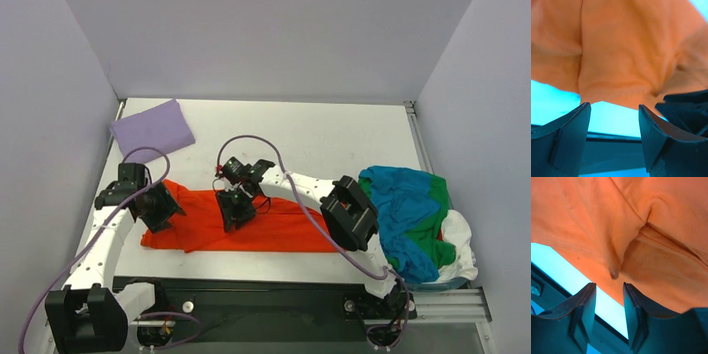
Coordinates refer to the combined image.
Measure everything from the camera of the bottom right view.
How far is the cloth @ x=585, y=221 from the end effector fingertips? around 65 millimeters
